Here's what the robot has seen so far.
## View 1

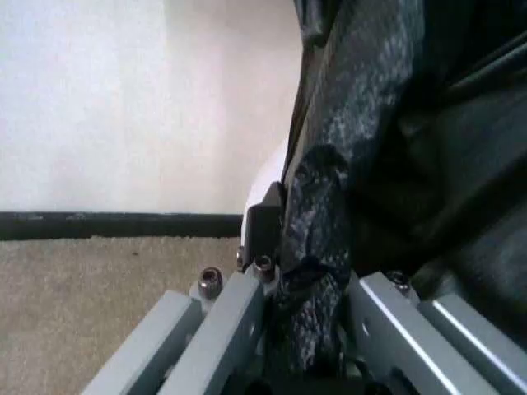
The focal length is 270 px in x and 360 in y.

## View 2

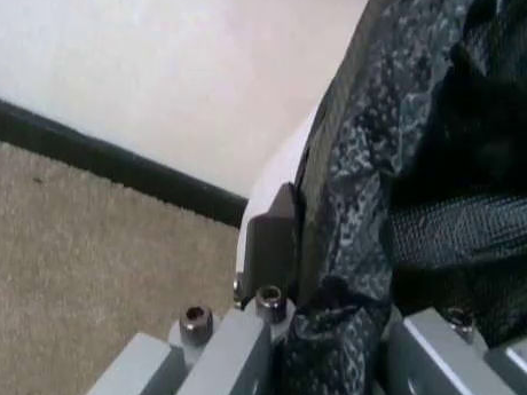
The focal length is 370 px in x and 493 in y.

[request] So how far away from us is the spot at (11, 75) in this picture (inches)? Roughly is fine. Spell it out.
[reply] Sixteen inches
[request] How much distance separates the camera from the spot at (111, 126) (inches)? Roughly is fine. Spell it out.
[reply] Nineteen inches
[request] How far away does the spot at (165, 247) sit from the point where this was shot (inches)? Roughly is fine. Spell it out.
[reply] Twenty-one inches
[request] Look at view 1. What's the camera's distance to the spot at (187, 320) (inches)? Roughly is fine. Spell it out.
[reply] Three inches
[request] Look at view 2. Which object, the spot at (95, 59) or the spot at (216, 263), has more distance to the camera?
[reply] The spot at (216, 263)
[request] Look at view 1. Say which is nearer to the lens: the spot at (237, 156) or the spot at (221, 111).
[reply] The spot at (221, 111)
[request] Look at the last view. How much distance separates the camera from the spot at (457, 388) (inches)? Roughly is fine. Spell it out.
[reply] Three inches
